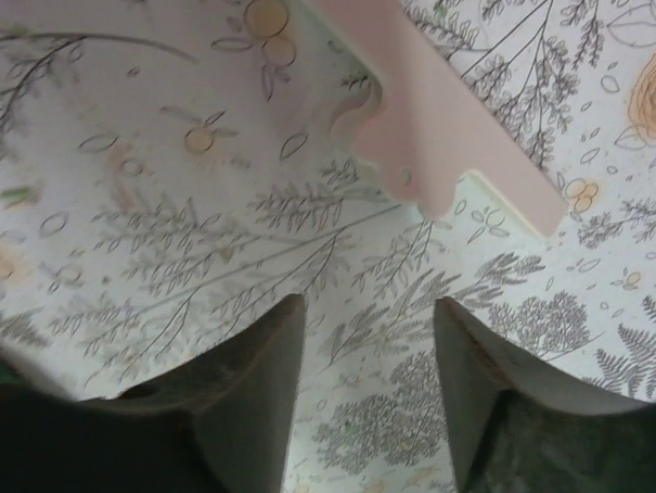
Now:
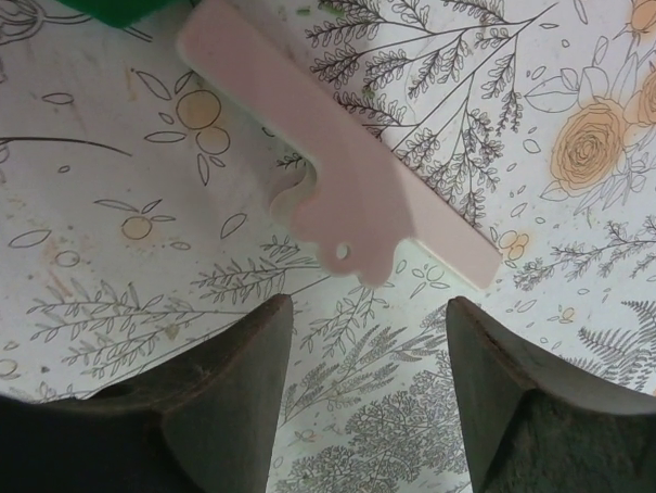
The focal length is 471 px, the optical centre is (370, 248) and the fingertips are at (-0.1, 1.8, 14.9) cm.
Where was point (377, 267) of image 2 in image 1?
[436, 203]
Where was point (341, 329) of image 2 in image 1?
[394, 270]
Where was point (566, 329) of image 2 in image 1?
[630, 296]
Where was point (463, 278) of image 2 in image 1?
[526, 225]
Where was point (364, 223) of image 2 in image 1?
[427, 152]
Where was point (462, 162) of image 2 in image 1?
[533, 96]
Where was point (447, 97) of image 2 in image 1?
[523, 20]
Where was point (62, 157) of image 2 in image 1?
[132, 60]
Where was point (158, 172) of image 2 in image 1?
[224, 82]
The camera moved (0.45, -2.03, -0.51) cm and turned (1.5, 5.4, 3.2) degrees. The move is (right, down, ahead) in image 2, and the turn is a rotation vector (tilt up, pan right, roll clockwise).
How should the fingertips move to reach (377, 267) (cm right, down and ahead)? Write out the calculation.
In image 1: (436, 203)
Lens distortion: small
With the camera's turn undone = (436, 203) rotated by (-1.5, -5.4, -3.2) degrees = (389, 213)
Parallax in y = 213 − 267 = -54 px
Pixels from centre = 213 − 248 = -35 px
Depth = (focal length × move down − pixels from centre × move ahead) ÷ parallax = (471 × (-2.03) − (-35) × (-0.51)) ÷ (-54) = (-956.13 − 17.85) ÷ (-54) = -973.98 ÷ (-54) = 18.0 cm
Right of the camera = (x − centre x) × depth ÷ focal length = (377 − 370) × 18.0 ÷ 471 = 0.3 cm
Down from the camera = (y − centre y) × depth ÷ focal length = (267 − 248) × 18.0 ÷ 471 = 0.7 cm
From the fingertips = (right, down, depth) − fingertips = (0.3, 0.7, 18.0) − (-0.1, 1.8, 14.9) = (0.4, -1.1, 3.1) cm
Would closing now pinch that exact spot? no
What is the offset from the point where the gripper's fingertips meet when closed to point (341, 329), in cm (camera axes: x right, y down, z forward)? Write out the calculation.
In image 1: (394, 270)
Lens distortion: small
With the camera's turn undone = (394, 270) rotated by (-1.5, -5.4, -3.2) degrees = (351, 282)
Parallax in y = 282 − 329 = -47 px
Pixels from centre = 282 − 248 = 34 px
Depth = (focal length × move down − pixels from centre × move ahead) ÷ parallax = (471 × (-2.03) − 34 × (-0.51)) ÷ (-47) = (-956.13 − (-17.34)) ÷ (-47) = -938.79 ÷ (-47) = 20.0 cm
Right of the camera = (x − centre x) × depth ÷ focal length = (341 − 370) × 20.0 ÷ 471 = -1.2 cm
Down from the camera = (y − centre y) × depth ÷ focal length = (329 − 248) × 20.0 ÷ 471 = 3.4 cm
From the fingertips = (right, down, depth) − fingertips = (-1.2, 3.4, 20.0) − (-0.1, 1.8, 14.9) = (-1.1, 1.6, 5.1) cm
Would closing now pinch that exact spot? no
